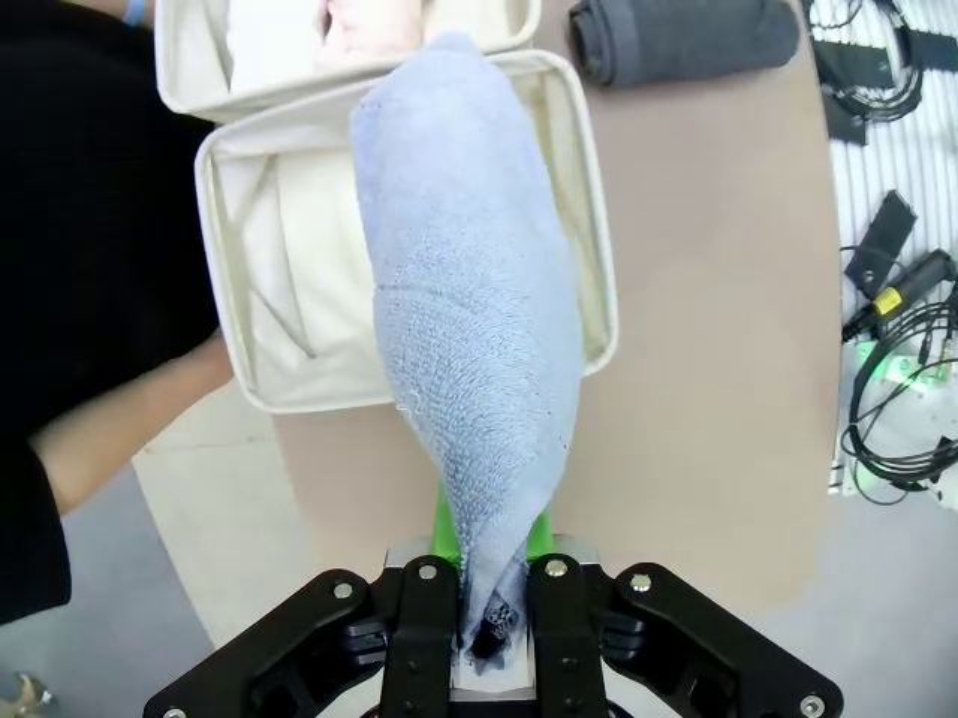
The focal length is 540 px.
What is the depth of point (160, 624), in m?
1.763
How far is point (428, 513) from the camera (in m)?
0.546
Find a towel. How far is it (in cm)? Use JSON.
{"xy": [476, 352], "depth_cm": 13.8}
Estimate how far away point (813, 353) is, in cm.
48.5
